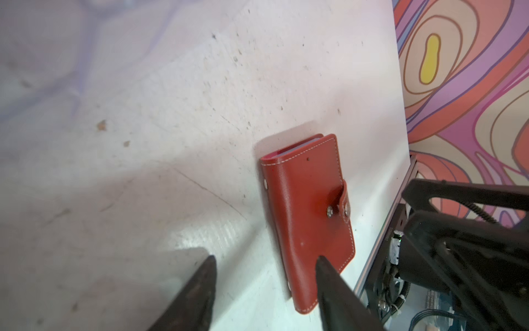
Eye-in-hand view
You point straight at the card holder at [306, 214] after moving 3 cm right and 0 cm up.
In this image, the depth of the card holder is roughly 12 cm.
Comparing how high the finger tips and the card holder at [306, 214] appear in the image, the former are lower.
